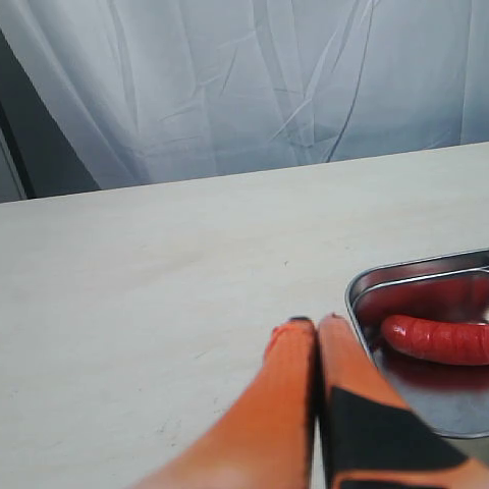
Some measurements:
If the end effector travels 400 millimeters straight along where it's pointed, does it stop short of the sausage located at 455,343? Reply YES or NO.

NO

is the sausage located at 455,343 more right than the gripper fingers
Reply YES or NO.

YES

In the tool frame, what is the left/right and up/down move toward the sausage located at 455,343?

99 millimeters to the right, 130 millimeters down

